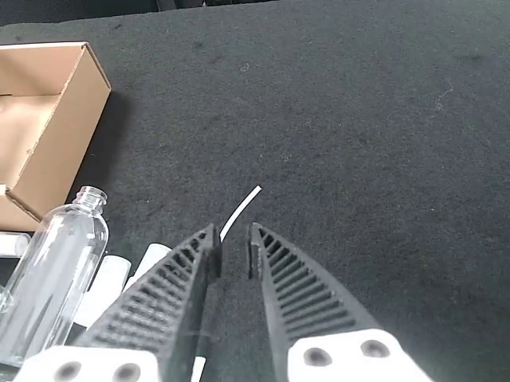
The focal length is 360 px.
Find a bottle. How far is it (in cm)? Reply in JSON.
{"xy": [49, 282], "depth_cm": 19.9}
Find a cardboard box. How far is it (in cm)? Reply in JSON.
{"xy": [36, 147], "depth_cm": 22.1}
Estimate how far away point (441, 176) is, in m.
0.23
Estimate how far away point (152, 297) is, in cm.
9.7
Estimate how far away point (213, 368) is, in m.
0.19
